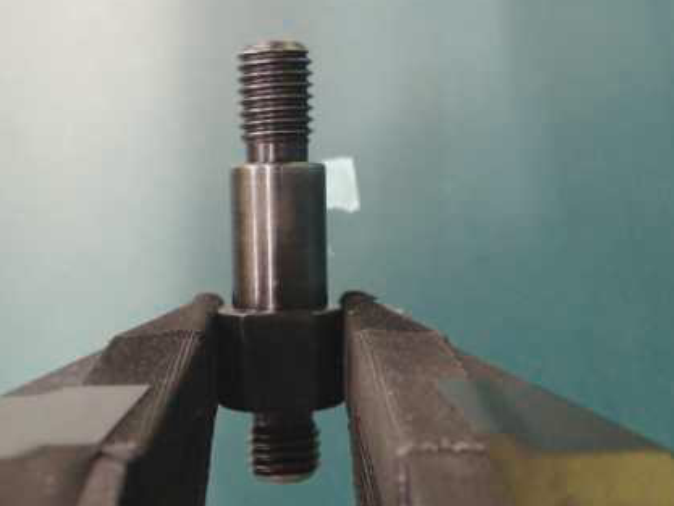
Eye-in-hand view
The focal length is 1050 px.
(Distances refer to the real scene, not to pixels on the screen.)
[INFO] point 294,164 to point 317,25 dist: 102 millimetres.
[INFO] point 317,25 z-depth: 247 millimetres.
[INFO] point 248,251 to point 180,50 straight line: 107 millimetres.
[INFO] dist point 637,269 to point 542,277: 20 millimetres.
